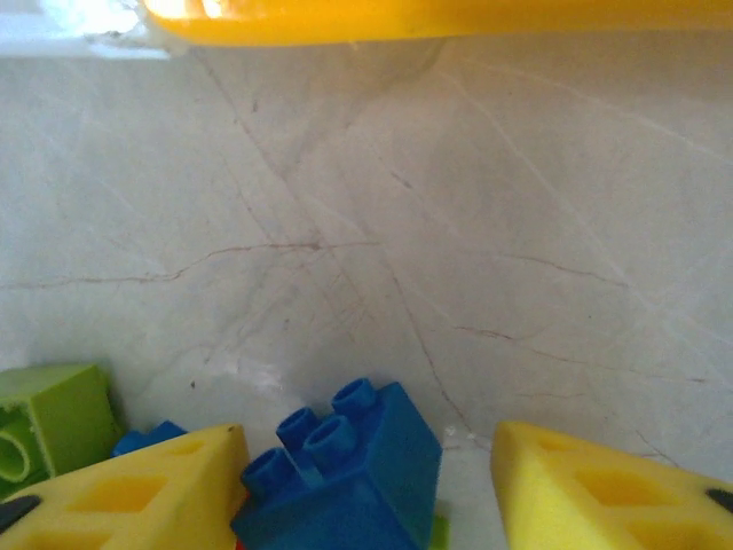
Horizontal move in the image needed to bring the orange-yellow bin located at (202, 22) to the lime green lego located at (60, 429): left.
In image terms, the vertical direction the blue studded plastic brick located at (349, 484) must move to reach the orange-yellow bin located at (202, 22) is up.
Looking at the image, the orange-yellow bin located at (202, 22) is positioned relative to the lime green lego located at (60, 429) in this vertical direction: up.
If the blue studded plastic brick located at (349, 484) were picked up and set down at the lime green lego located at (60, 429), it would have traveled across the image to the left.
